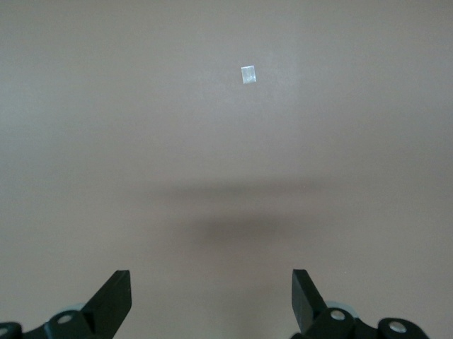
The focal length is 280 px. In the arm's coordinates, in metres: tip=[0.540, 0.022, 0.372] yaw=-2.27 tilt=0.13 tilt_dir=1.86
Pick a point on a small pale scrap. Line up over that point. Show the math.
Small pale scrap: at (248, 74)
Where the gripper would land: (236, 167)
Error right in the image ≈ 0.025 m
Error up in the image ≈ 0.172 m
Image right, in the arm's axes = (cos(yaw), sin(yaw)) = (cos(-2.27), sin(-2.27)) = (-0.644, -0.765)
Image up, in the arm's axes = (-sin(yaw), cos(yaw)) = (0.765, -0.644)
Move = error right × image right + error up × image up = 0.025 × (-0.644, -0.765) + 0.172 × (0.765, -0.644) = (0.115, -0.130) m
Goal = tip + move = (0.540, 0.022) + (0.115, -0.130) = (0.655, -0.108) m
Length of the move = √(0.115² + (-0.130)²) = 0.174 m
Already lined up (within 0.02 m)? 0.174 ≥ 0.02, so no
